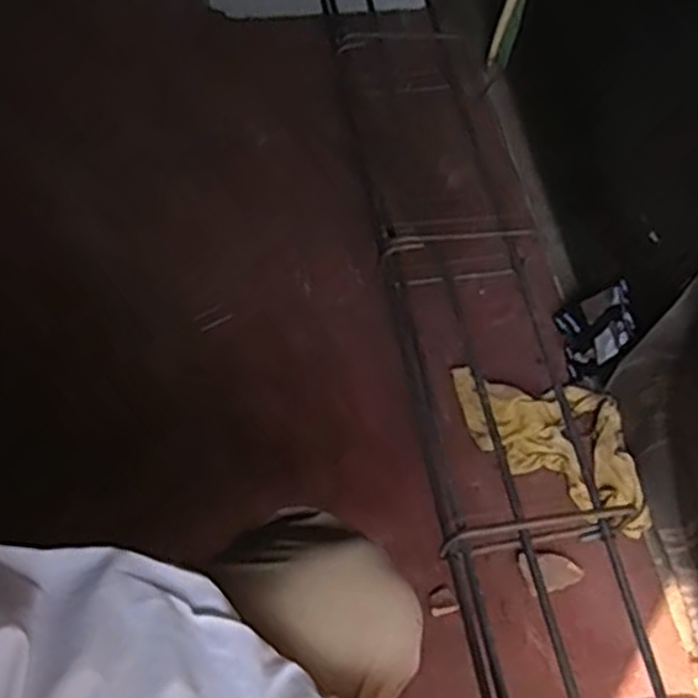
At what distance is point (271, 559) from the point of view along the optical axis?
47.7cm

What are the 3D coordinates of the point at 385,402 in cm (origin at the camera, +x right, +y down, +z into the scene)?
(4.3, 6.4, 94.4)

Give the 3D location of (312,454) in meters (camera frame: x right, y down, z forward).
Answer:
(-0.043, 0.124, 0.927)

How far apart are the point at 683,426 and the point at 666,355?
74mm

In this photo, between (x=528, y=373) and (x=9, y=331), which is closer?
(x=9, y=331)

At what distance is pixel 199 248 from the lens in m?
0.977

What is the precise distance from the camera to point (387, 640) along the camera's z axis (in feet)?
1.543

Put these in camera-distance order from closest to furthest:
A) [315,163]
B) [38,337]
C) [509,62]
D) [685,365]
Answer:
[685,365] → [38,337] → [315,163] → [509,62]

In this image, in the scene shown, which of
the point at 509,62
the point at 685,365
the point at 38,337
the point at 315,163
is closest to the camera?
the point at 685,365

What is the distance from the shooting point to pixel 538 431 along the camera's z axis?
904 millimetres

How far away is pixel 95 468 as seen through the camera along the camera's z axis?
36.37 inches

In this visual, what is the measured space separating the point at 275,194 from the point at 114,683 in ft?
2.417

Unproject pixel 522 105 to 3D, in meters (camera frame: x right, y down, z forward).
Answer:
(0.248, -0.349, 1.150)

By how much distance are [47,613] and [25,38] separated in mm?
1198

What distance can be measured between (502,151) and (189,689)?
3.198 ft

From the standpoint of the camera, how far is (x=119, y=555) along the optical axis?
36.7 cm

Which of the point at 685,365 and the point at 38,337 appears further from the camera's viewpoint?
the point at 38,337

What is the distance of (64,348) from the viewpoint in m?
0.924

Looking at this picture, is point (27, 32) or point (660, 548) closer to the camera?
point (660, 548)

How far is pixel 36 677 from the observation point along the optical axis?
33.2 cm

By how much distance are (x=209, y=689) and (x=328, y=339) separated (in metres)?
0.649

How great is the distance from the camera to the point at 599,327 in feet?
3.076

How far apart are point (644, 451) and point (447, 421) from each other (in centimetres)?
21.9
